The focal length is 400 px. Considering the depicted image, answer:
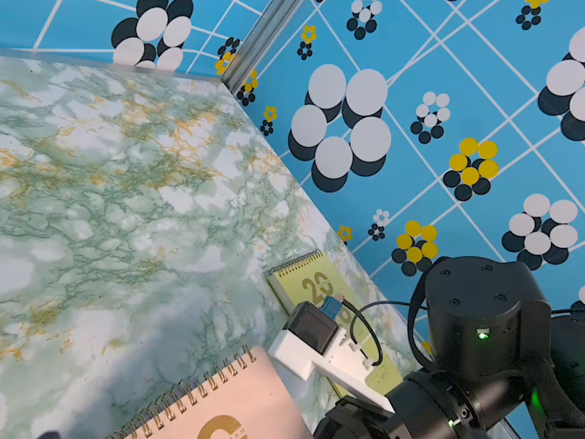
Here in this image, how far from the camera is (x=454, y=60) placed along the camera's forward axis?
27.67 inches

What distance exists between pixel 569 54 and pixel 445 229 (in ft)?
0.985

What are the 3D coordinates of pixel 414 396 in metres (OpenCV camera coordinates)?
(0.084, 0.117, 0.291)

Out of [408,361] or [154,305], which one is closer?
[154,305]

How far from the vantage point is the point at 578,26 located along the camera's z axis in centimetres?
62.3

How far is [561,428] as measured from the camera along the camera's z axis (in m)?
0.271

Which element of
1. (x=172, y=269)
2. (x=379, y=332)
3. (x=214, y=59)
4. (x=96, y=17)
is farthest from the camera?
(x=214, y=59)

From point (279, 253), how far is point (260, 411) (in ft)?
1.050

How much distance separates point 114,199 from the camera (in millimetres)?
427

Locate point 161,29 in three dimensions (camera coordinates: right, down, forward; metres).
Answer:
(-0.217, -0.292, 0.645)

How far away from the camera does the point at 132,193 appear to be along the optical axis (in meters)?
0.451

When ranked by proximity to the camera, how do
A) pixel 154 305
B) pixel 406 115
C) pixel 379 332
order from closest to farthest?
pixel 154 305 → pixel 379 332 → pixel 406 115

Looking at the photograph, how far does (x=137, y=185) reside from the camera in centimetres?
46.4

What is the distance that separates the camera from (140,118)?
21.59 inches

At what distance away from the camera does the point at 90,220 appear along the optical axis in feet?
1.267

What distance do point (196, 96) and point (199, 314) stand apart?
16.60 inches

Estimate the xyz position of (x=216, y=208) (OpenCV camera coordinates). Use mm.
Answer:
(-107, -14, 549)

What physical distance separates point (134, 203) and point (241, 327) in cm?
17.9

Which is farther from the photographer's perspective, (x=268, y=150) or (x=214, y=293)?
(x=268, y=150)

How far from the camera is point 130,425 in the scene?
0.962ft

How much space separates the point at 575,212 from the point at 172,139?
2.043 ft

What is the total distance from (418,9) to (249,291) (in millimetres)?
539

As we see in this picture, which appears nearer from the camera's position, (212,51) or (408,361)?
(408,361)
